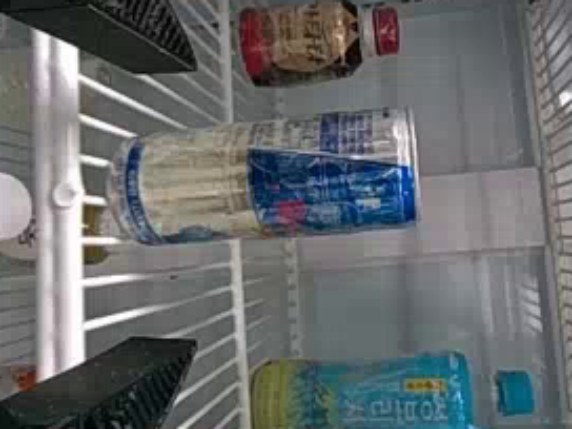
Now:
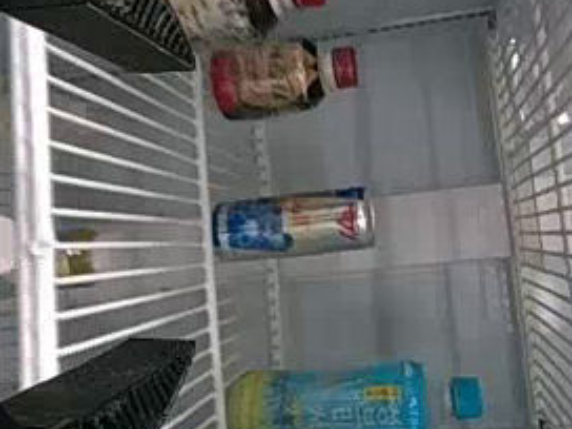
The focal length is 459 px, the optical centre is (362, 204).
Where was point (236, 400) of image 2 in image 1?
[261, 391]
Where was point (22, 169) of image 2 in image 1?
[44, 101]
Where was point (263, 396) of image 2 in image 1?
[291, 387]
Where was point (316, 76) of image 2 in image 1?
[356, 38]
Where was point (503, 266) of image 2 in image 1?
[536, 255]
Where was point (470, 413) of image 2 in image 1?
[520, 408]
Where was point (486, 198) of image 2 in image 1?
[521, 182]
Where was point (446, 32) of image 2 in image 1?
[482, 6]
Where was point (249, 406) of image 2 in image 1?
[275, 398]
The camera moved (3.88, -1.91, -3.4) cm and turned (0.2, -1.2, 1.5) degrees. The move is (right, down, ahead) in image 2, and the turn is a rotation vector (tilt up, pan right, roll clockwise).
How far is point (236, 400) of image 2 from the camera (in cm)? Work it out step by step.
Match in image 1: (261, 391)
Lens distortion: small
With the camera's turn undone = (261, 391) rotated by (-0.2, 1.2, -1.5) degrees = (276, 395)
Shift in x = 276 - 236 = 40 px
Pixels from centre = 276 - 362 = -86 px
Depth = (focal length * move right - pixels from centre * move ahead) / shift = (459 * 3.88 - (-86) * (-3.4)) / 40 = (1780.92 - 292.4) / 40 = 1488.52 / 40 = 37.2 cm
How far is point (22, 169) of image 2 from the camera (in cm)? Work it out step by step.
Match in image 1: (44, 101)
Lens distortion: small
With the camera's turn undone = (44, 101) rotated by (-0.2, 1.2, -1.5) degrees = (56, 112)
Shift in y = 112 - 169 = -57 px
Pixels from centre = 112 - 204 = -92 px
Depth = (focal length * move down - pixels from centre * move ahead) / shift = (459 * (-1.91) - (-92) * (-3.4)) / (-57) = (-876.69 - 312.8) / (-57) = -1189.49 / (-57) = 20.9 cm
